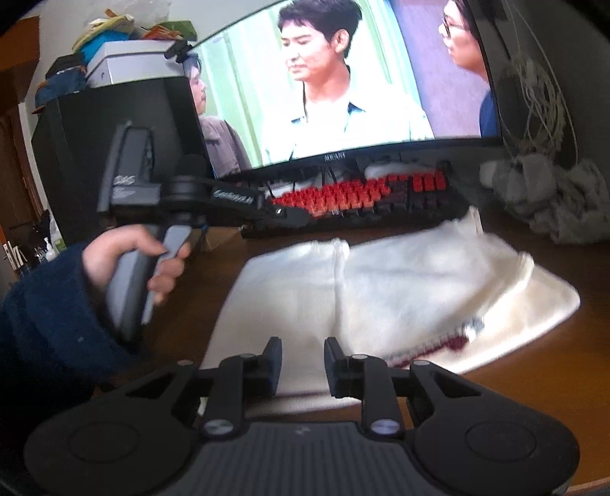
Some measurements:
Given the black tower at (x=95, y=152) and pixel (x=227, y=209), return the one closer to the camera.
Going with pixel (x=227, y=209).
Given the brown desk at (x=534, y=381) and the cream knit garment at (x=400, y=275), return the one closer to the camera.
Going with the brown desk.
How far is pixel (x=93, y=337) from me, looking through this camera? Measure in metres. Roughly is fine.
It's about 0.18 m away.
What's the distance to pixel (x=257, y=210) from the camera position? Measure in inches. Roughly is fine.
9 in from the camera.
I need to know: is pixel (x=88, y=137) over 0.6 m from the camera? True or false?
False.
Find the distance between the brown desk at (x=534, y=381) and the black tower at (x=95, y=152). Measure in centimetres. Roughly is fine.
I get 66 cm.
